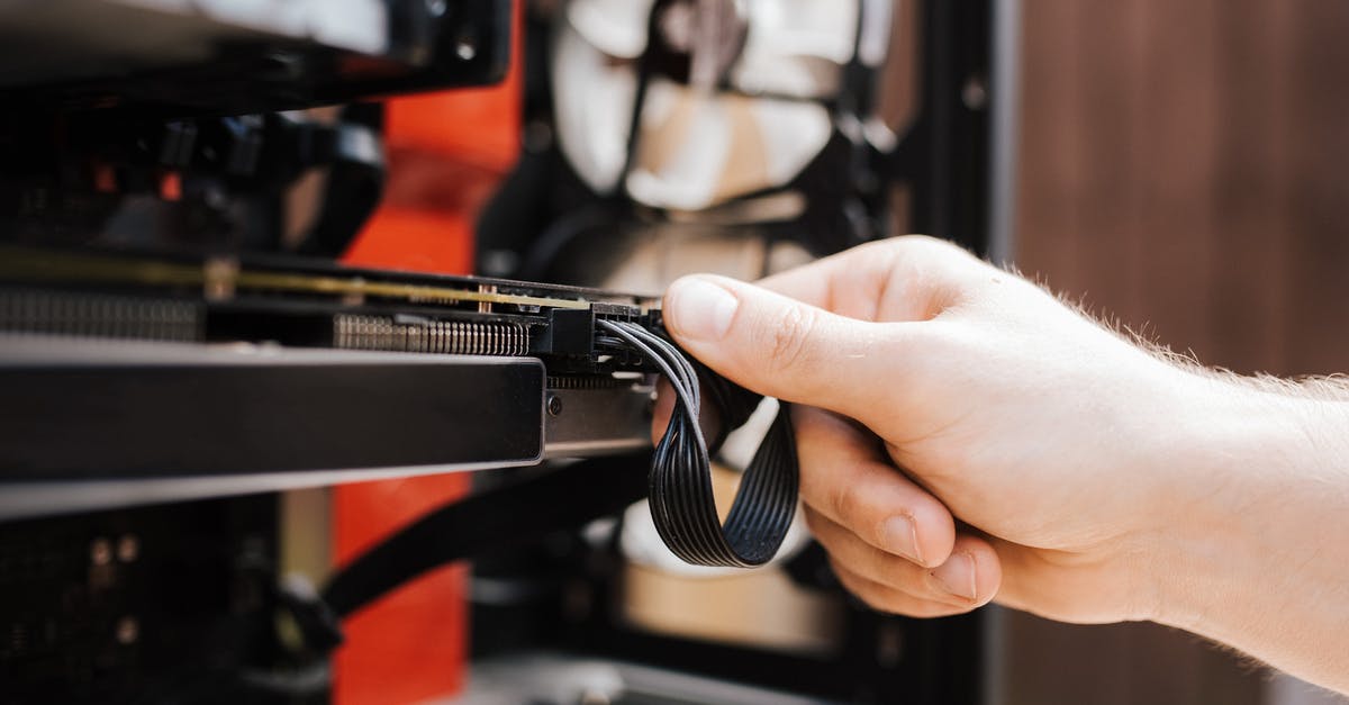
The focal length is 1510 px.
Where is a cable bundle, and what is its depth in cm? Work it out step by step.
Location: (694, 464)
Endpoints: (636, 324), (758, 565)
Apparent size = sqrt((758 - 636)^2 + (565 - 324)^2) = 270 px
True size ≈ 6.8 cm
Distance from the camera = focal length * true size / apparent size = 1510 * 6.8 / 270 = 38.0 cm
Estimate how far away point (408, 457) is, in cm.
32.9
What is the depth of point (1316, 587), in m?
0.447
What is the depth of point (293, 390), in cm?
31.1
